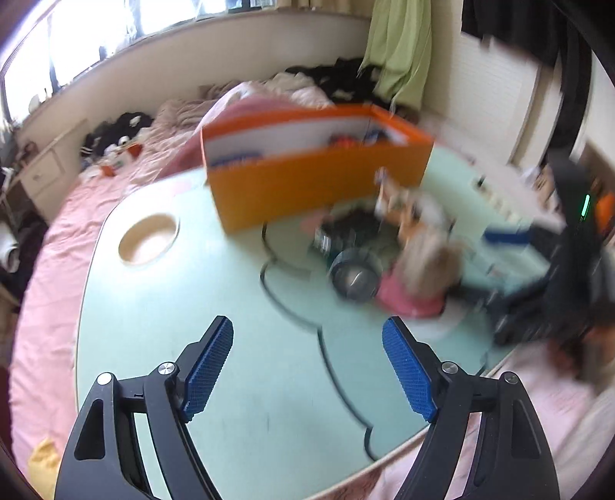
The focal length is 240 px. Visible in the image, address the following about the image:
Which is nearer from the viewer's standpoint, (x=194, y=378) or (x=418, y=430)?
(x=194, y=378)

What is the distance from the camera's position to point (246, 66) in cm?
96.7

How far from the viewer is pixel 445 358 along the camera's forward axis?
0.136 m

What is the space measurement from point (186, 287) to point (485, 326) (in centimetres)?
25.2

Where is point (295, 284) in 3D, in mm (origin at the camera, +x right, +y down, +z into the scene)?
(-8, 21, 180)

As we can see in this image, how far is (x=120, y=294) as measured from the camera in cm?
17.1

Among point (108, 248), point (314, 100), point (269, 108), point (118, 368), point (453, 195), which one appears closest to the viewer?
point (118, 368)

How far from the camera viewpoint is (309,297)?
0.172 meters

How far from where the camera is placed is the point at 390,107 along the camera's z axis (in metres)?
0.862

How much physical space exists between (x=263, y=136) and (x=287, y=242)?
0.156 m

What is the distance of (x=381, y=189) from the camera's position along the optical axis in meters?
0.192

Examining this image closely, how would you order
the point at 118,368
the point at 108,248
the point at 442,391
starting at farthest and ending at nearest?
the point at 108,248 > the point at 118,368 > the point at 442,391

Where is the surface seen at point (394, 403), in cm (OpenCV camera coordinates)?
(5.6, 9.2, 12.0)

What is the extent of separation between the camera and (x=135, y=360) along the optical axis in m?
0.135

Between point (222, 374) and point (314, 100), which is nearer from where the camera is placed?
point (222, 374)

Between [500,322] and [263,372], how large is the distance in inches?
6.18

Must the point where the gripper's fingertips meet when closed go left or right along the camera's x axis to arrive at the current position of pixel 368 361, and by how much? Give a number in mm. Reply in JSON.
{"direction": "right", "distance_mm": 41}

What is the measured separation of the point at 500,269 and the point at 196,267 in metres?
0.300

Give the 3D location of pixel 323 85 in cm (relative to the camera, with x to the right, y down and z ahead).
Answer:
(9.4, -93.5, 103.3)

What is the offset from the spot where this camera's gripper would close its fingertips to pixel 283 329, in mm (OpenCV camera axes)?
(-15, 15, 25)

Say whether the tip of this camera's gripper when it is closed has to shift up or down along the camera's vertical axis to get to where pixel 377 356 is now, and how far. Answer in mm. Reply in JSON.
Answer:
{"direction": "down", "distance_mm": 31}

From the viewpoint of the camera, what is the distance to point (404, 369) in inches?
3.28

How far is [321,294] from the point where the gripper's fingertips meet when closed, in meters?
0.045

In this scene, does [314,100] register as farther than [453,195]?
Yes

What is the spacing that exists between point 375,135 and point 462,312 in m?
0.252

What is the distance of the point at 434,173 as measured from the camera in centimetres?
29.9

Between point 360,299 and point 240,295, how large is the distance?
8.9 cm
